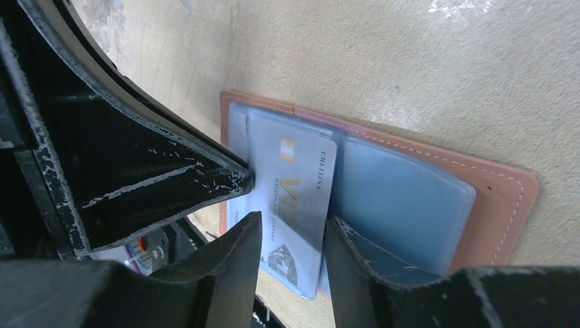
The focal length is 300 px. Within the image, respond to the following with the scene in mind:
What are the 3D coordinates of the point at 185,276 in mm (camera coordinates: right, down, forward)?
(-24, 24, 65)

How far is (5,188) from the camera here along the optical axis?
94mm

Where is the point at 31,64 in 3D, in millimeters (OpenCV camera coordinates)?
(-79, -31, 88)

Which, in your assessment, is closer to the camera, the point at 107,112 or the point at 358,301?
the point at 358,301

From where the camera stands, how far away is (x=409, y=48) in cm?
10.5

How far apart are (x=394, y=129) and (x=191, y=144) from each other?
8.7cm

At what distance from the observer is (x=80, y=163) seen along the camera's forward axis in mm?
111

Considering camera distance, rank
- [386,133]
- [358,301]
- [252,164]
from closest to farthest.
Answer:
1. [358,301]
2. [386,133]
3. [252,164]

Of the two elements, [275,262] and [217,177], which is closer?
[217,177]

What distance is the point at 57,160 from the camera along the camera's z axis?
0.325 ft

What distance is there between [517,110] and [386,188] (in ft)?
0.167

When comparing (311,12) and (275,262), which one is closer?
(311,12)

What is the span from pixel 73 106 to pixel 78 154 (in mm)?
19

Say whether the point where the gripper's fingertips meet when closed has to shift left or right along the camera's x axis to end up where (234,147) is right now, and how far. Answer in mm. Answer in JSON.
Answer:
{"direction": "left", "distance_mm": 33}

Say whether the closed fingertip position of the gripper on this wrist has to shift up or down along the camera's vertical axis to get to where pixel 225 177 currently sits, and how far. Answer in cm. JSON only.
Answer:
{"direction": "up", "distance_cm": 2.1}

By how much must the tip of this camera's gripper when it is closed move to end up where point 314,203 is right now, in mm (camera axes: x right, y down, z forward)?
(11, -9, -6)

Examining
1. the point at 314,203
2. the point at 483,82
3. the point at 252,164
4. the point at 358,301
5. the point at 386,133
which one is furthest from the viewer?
the point at 252,164

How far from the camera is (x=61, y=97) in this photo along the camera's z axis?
9.8cm

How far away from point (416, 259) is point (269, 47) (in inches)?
4.67

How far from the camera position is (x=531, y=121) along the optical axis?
0.288 feet

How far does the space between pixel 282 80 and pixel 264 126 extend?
0.081 ft

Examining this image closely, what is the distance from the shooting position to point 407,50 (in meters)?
0.105

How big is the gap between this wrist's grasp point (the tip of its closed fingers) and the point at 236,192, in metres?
0.034

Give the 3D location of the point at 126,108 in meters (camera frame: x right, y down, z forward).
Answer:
(-0.061, -0.022, 0.106)

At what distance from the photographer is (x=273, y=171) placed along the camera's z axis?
6.08 inches

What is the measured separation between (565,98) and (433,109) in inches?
1.39

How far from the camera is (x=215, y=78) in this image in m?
0.185
